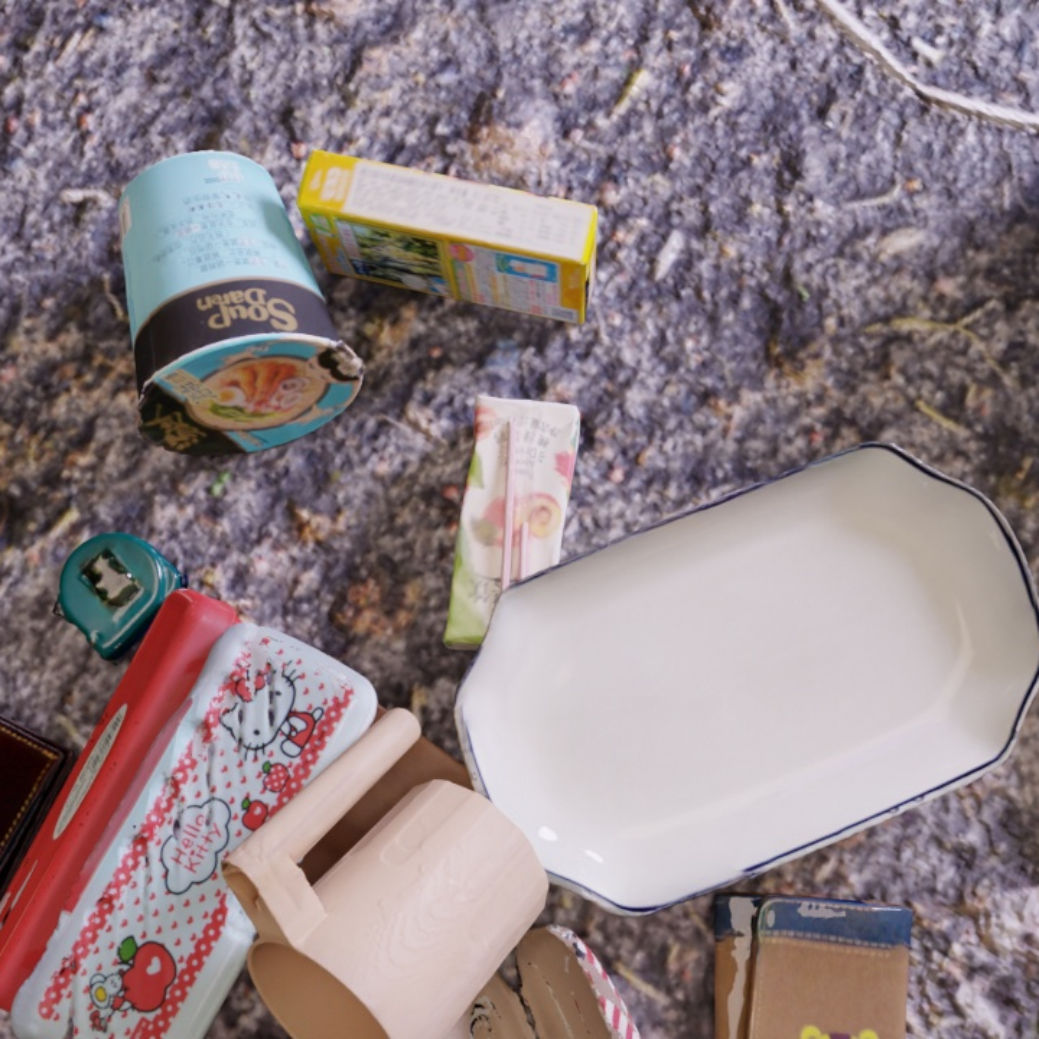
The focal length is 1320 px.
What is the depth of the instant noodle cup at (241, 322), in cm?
64.5
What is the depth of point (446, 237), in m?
0.633
